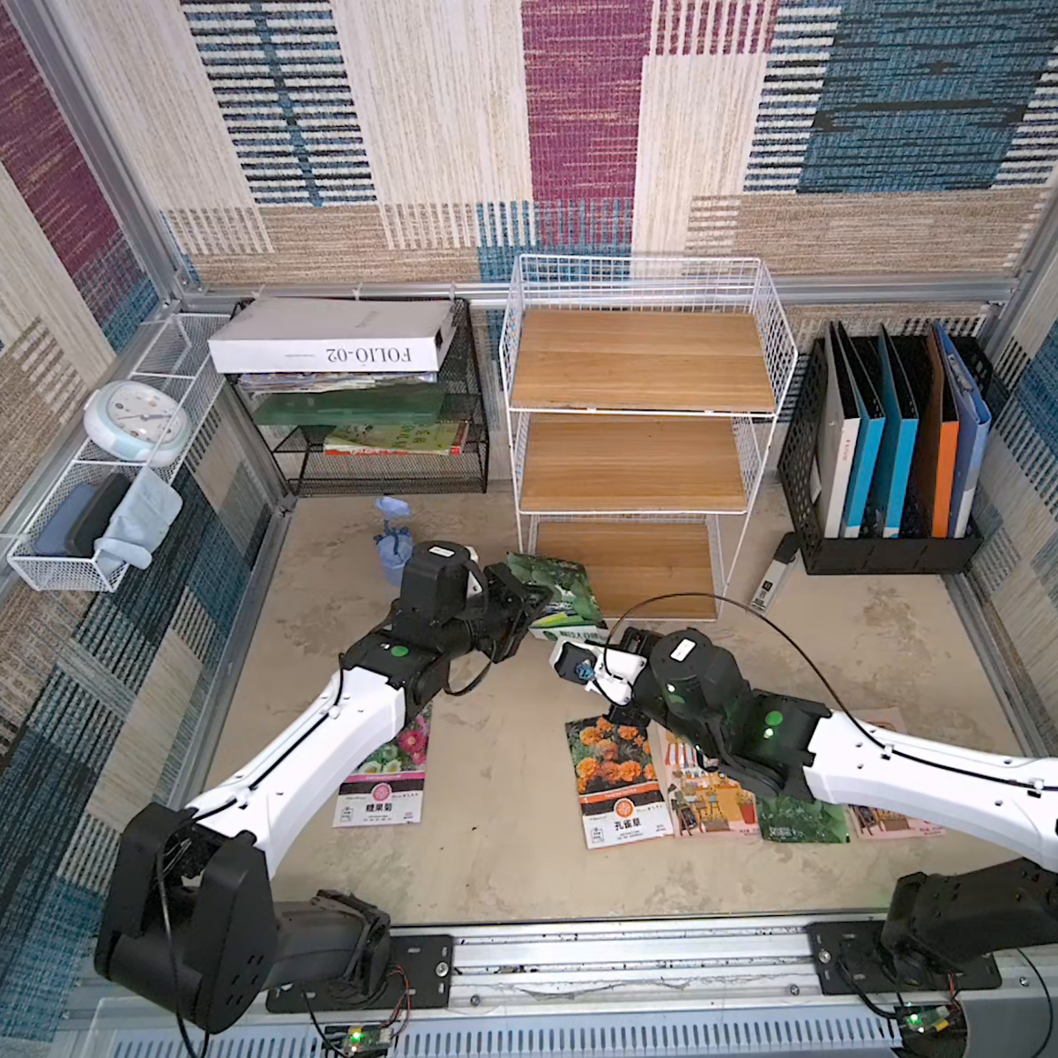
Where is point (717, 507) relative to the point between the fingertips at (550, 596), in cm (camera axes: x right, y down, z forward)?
21.2, -11.2, 2.9
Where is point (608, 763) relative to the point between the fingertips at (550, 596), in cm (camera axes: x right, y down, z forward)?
7.5, 23.0, 7.4
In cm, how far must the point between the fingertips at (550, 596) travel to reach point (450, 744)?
27.7
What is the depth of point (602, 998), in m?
0.741
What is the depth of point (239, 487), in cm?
114.1
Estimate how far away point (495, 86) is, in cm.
76.4
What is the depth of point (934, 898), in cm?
63.3
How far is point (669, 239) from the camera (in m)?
0.921
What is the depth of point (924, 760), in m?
0.503
